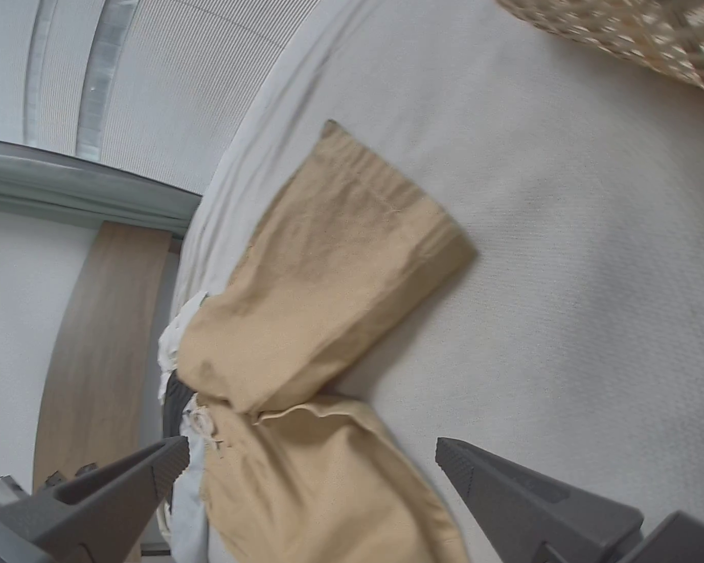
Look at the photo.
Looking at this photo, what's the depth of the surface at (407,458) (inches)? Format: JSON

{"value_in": 4.6}

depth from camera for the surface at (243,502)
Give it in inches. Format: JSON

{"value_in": 8.6}

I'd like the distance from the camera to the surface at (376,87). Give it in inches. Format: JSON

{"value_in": 8.8}

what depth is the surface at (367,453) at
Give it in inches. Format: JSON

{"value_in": 5.0}

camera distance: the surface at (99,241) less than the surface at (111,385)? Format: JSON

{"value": false}

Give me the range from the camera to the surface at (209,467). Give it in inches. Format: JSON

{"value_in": 11.3}

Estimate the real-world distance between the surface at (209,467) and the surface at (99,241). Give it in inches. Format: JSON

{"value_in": 52.1}

